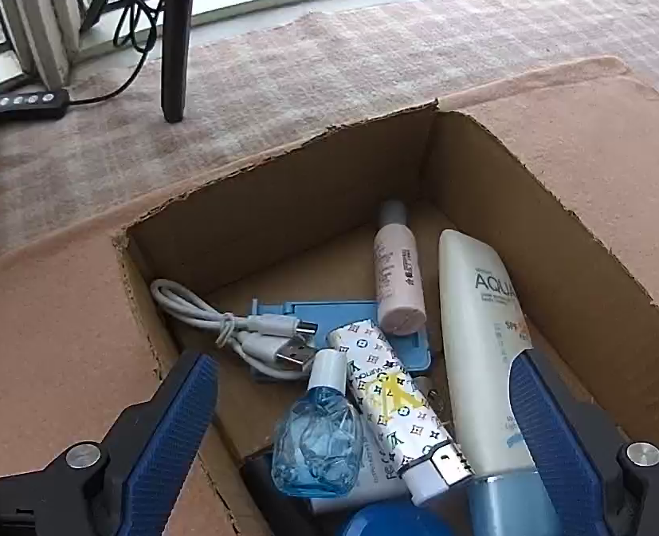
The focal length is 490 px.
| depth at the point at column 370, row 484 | 0.163 m |
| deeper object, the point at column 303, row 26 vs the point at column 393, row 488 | the point at column 303, row 26 |
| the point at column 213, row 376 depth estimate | 0.114 m |
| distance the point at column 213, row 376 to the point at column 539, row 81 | 0.344 m |
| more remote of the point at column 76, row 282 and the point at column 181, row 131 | the point at column 181, row 131 |
